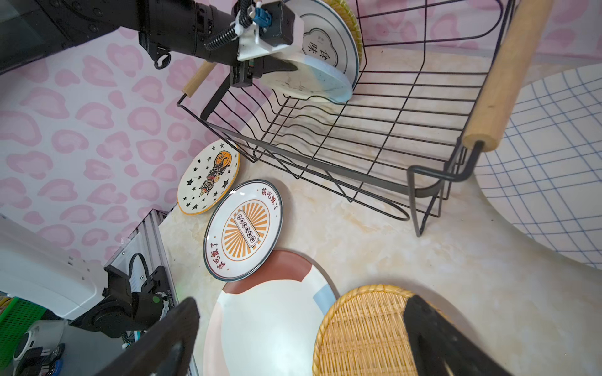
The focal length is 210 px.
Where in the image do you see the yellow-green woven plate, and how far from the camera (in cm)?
(357,32), 37.0 cm

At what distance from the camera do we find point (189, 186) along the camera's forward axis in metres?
0.59

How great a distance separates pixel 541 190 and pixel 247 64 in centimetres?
39.2

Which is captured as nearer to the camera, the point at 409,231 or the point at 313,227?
the point at 409,231

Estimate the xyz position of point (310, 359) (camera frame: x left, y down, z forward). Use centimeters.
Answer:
(-1.5, 21.5, 28.4)

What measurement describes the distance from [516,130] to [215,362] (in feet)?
1.81

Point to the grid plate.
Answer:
(553,169)

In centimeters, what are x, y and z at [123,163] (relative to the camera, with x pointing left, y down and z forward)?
(47.1, -6.3, 56.2)

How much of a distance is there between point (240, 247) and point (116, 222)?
46.3 centimetres

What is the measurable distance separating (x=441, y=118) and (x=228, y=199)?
43.8 cm

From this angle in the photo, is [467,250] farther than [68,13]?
Yes

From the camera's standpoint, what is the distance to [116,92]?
49.2cm

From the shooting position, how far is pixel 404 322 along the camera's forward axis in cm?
9.0

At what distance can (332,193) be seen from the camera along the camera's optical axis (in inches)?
15.11

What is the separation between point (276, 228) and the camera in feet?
1.25

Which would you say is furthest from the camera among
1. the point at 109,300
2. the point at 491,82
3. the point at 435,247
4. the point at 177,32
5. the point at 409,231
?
the point at 109,300

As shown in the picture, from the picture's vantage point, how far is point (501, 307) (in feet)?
0.74

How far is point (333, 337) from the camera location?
270mm

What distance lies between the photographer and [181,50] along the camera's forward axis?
26.0 cm
